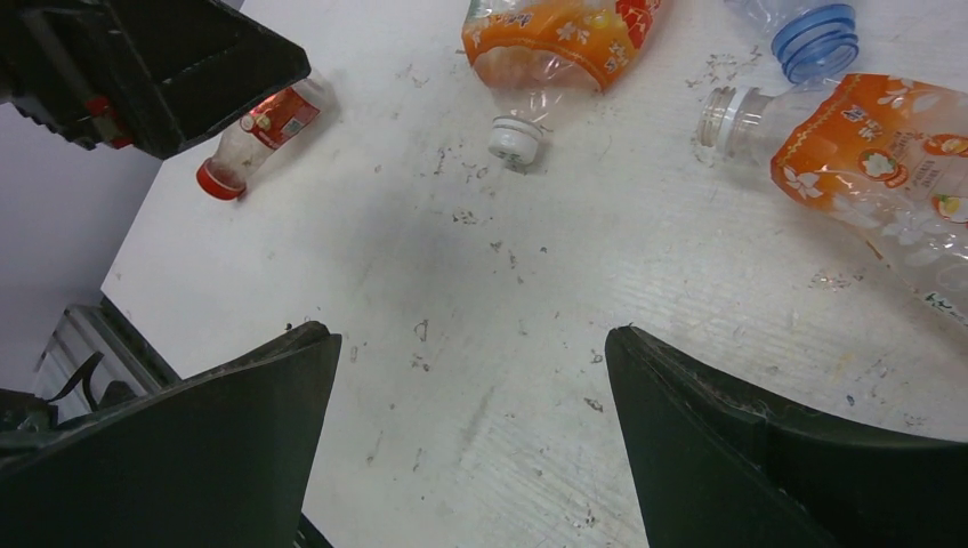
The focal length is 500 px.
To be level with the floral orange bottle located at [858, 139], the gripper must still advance 66 mm.
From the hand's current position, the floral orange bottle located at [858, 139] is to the right.
